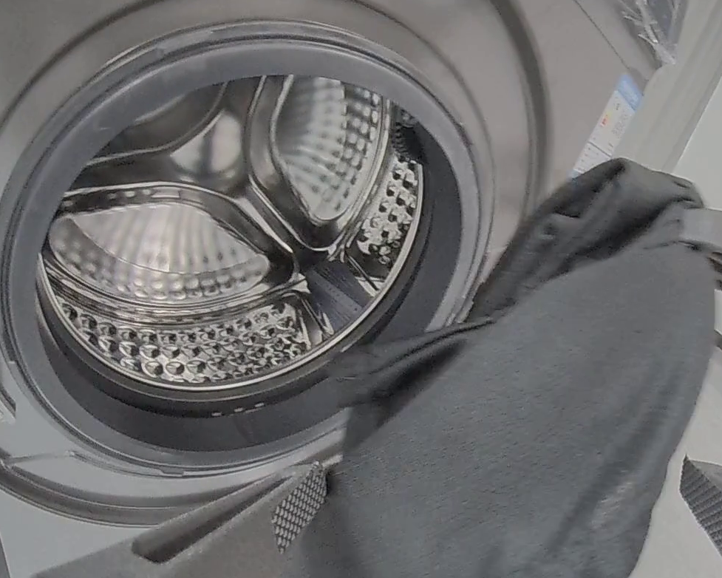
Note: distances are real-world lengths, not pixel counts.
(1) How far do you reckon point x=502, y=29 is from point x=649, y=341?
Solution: 20.3cm
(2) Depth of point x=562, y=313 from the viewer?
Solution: 8.7cm
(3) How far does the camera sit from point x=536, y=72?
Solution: 21.3cm
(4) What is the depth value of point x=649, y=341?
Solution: 7.1cm
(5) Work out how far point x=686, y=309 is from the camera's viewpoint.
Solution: 6.9cm
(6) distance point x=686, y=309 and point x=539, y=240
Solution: 5.0cm
